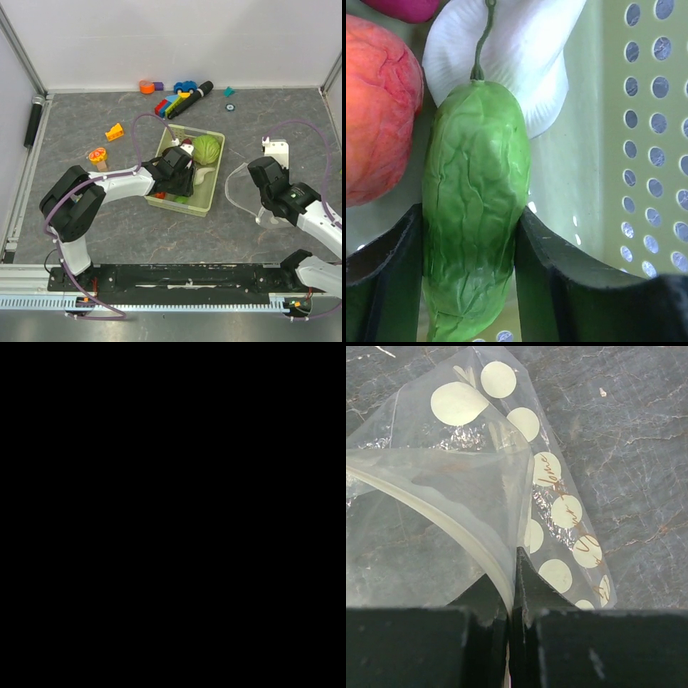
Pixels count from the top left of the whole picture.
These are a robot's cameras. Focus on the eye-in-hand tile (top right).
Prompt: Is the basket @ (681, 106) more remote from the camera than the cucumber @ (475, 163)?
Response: yes

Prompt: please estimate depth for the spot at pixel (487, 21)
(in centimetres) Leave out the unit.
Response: 11

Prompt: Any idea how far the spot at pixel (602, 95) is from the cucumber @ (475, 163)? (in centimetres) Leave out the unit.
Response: 9

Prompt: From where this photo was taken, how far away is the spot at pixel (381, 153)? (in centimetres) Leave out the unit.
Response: 8

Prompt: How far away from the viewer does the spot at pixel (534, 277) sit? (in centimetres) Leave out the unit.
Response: 9

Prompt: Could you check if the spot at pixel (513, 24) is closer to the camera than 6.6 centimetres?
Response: no

